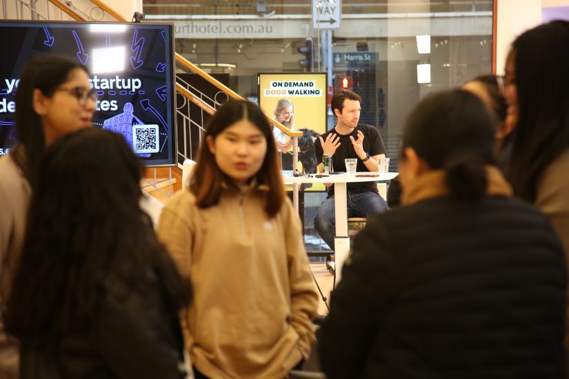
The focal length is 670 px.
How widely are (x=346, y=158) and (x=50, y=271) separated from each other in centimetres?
455

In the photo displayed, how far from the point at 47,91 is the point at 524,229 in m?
1.29

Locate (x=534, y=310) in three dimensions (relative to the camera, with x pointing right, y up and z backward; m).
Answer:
(0.47, -0.23, -1.28)

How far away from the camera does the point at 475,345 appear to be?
1258 mm

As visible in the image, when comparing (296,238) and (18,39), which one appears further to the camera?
(18,39)

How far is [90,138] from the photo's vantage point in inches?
53.7

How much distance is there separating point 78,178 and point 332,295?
0.56 metres

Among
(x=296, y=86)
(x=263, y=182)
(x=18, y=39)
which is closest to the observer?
(x=263, y=182)

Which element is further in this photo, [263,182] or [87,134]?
[263,182]

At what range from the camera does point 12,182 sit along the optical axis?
1.73 metres

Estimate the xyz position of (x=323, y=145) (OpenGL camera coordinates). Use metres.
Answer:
(0.34, 0.38, -5.82)

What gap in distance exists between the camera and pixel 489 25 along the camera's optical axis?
30.1 ft

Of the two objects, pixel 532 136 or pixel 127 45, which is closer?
pixel 532 136

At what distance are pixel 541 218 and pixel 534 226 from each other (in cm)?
4

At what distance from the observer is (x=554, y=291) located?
4.27 feet

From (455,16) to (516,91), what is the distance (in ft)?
26.3

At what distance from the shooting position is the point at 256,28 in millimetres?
9125

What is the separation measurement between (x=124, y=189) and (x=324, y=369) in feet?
1.82

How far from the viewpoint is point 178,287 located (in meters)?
1.37

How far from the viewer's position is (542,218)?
1.33 meters

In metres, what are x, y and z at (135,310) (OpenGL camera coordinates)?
(-0.28, -0.22, -1.25)

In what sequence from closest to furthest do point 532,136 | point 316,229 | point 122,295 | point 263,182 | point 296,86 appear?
point 122,295, point 532,136, point 263,182, point 316,229, point 296,86

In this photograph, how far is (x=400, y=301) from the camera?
128 cm
